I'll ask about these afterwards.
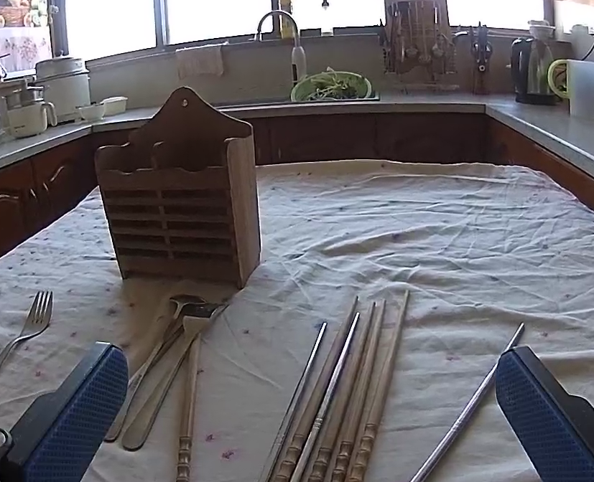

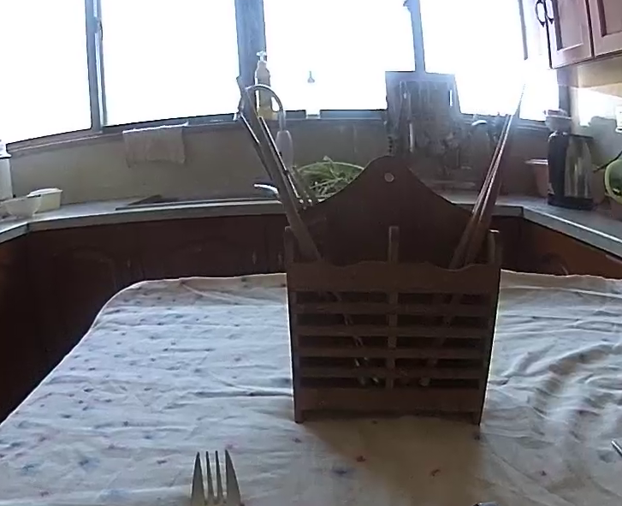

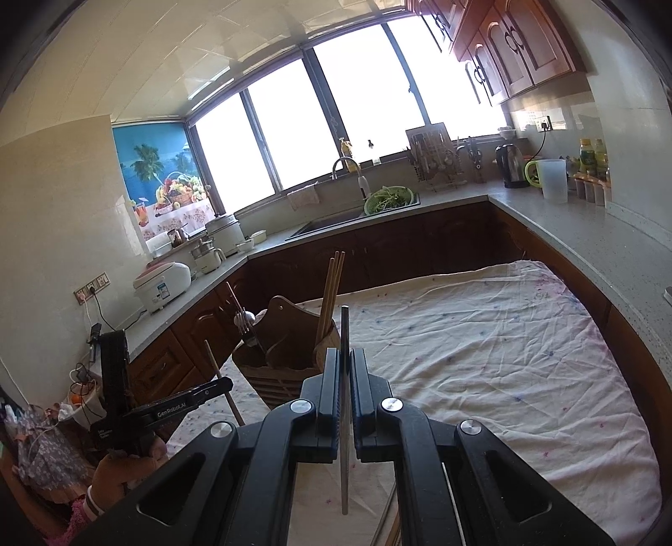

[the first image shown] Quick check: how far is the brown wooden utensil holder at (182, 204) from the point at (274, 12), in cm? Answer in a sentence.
The point at (274, 12) lies at a distance from the brown wooden utensil holder at (182, 204) of about 150.3 centimetres.
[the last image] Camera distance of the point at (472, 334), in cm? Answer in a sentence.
The range from the camera to the point at (472, 334) is 40.2 centimetres.
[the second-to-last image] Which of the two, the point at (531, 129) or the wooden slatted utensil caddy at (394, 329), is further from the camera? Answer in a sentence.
Measured from the camera, the farther of the point at (531, 129) and the wooden slatted utensil caddy at (394, 329) is the point at (531, 129).
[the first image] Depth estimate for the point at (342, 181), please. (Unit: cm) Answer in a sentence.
The range from the camera to the point at (342, 181) is 68.7 centimetres.
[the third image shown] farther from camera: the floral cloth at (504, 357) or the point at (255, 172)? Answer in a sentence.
Given the floral cloth at (504, 357) and the point at (255, 172), the farther one from the lens is the point at (255, 172).
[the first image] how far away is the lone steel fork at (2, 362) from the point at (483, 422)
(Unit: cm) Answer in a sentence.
The segment joining the point at (483, 422) and the lone steel fork at (2, 362) has a length of 36.4 centimetres.
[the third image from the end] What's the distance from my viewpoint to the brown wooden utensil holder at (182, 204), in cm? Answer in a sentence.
Looking through the camera, the brown wooden utensil holder at (182, 204) is about 39.4 centimetres away.
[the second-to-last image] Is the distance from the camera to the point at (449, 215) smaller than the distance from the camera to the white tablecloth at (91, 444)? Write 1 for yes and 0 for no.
0
